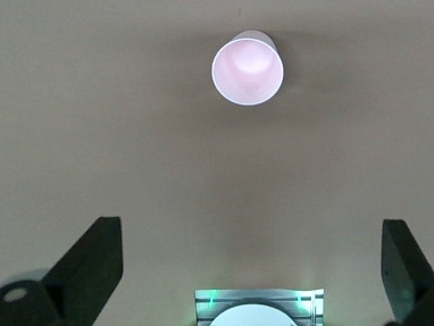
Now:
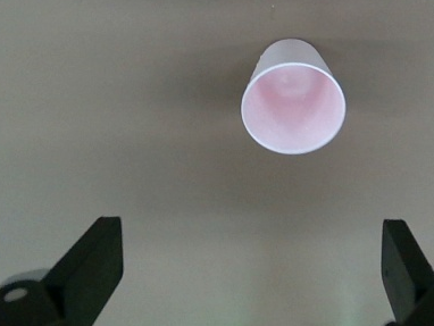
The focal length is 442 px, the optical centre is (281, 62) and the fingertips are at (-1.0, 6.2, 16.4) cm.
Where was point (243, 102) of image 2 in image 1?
[213, 64]
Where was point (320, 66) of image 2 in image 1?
[268, 43]
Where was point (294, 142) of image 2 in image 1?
[250, 98]
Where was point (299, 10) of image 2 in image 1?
[257, 9]
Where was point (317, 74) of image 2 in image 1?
[266, 49]
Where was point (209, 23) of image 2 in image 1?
[193, 17]
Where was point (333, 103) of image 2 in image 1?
[275, 70]
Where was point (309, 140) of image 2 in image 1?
[260, 97]
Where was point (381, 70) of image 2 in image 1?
[317, 56]
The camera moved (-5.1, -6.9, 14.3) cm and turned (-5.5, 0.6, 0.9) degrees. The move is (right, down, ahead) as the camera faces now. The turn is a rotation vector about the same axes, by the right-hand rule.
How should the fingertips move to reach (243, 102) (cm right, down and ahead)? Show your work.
Same point in image 1: (213, 64)
Lens distortion: small
With the camera's turn undone = (213, 64) rotated by (5.5, -0.6, -0.9) degrees = (208, 23)
Disparity in y = 23 − 102 = -79 px
Pixels from centre = 23 − 62 = -39 px
Depth = (focal length × move down − pixels from centre × move ahead) ÷ disparity = (442 × (-6.9) − (-39) × 14.3) ÷ (-79) = (-3049.8 − (-557.7)) ÷ (-79) = -2492.1 ÷ (-79) = 31.5 cm
Right of the camera = (x − centre x) × depth ÷ focal length = (243 − 281) × 31.5 ÷ 442 = -2.7 cm
Down from the camera = (y − centre y) × depth ÷ focal length = (102 − 62) × 31.5 ÷ 442 = 2.9 cm
From the fingertips = (right, down, depth) − fingertips = (-2.7, 2.9, 31.5) − (-1.0, 6.2, 16.4) = (-1.7, -3.3, 15.1) cm
If I closed now, would that point be between the fingertips? no
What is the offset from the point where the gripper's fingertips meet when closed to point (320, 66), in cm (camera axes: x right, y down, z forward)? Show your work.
Same point in image 1: (268, 43)
Lens distortion: small
With the camera's turn undone = (268, 43) rotated by (5.5, -0.6, -0.9) degrees = (263, 0)
Disparity in y = 0 − 66 = -66 px
Pixels from centre = 0 − 62 = -62 px
Depth = (focal length × move down − pixels from centre × move ahead) ÷ disparity = (442 × (-6.9) − (-62) × 14.3) ÷ (-66) = (-3049.8 − (-886.6)) ÷ (-66) = -2163.2 ÷ (-66) = 32.8 cm
Right of the camera = (x − centre x) × depth ÷ focal length = (320 − 281) × 32.8 ÷ 442 = 2.9 cm
Down from the camera = (y − centre y) × depth ÷ focal length = (66 − 62) × 32.8 ÷ 442 = 0.3 cm
From the fingertips = (right, down, depth) − fingertips = (2.9, 0.3, 32.8) − (-1.0, 6.2, 16.4) = (3.9, -5.9, 16.4) cm
If I closed now, would that point be between the fingertips? no
